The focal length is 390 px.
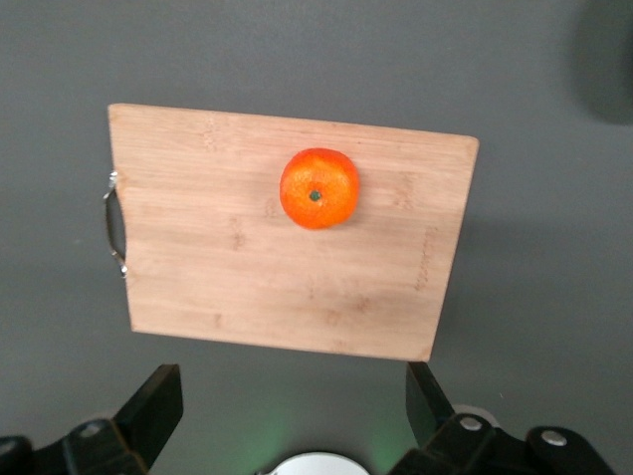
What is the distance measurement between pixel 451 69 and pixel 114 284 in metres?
0.400

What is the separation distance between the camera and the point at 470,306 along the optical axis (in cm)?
40.5

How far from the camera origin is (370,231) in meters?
0.373

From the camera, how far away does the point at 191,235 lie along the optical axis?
15.18 inches

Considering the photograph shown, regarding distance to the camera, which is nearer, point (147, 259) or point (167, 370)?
point (167, 370)

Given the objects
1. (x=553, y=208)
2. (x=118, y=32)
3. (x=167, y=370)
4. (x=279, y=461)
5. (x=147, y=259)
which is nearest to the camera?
(x=167, y=370)

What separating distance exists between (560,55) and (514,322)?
0.850ft

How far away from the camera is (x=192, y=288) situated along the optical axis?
1.332 ft

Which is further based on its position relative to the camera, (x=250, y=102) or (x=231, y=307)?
(x=231, y=307)

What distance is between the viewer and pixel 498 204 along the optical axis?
0.368 meters

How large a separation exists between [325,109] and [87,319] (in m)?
0.353

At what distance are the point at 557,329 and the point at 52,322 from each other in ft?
1.854

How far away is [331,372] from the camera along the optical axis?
44.3cm

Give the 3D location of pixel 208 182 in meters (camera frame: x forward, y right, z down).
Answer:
(0.366, -0.102, -0.052)

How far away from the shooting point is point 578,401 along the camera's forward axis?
0.438 meters

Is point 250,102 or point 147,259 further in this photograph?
point 147,259

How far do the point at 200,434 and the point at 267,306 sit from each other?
0.218 meters

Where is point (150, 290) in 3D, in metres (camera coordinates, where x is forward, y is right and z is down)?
(0.411, -0.177, 0.056)

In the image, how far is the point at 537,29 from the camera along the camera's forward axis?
319 mm

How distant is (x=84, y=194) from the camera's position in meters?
0.388

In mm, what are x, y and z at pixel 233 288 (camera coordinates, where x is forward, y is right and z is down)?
(403, -87, 53)

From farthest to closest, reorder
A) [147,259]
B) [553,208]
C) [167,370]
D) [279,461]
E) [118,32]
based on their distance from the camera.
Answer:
[279,461] > [147,259] > [553,208] > [118,32] > [167,370]

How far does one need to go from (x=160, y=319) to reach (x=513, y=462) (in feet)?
1.297
